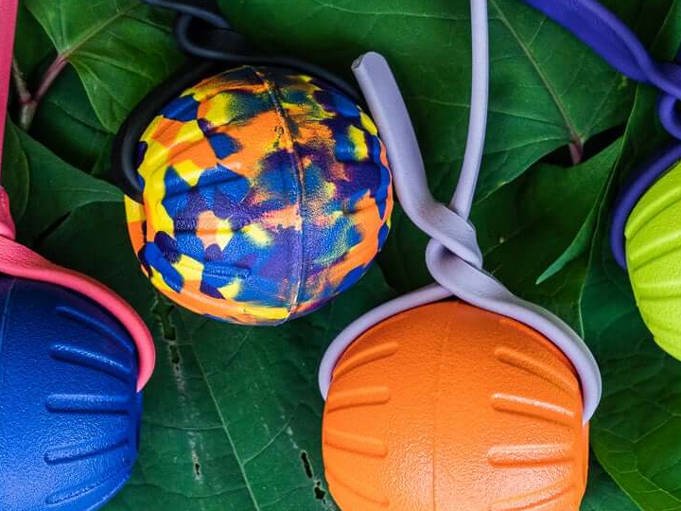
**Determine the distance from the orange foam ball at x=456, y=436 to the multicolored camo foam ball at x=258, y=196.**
Roughly 79 mm

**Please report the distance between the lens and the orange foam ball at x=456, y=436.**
Roughly 403 mm

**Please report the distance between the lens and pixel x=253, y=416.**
Roughly 467 mm

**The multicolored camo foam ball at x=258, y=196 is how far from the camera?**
Roughly 404 mm

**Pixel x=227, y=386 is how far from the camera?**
Roughly 468 mm

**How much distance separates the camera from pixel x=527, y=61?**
Roughly 462 mm

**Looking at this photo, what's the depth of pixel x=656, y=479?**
Roughly 449 mm

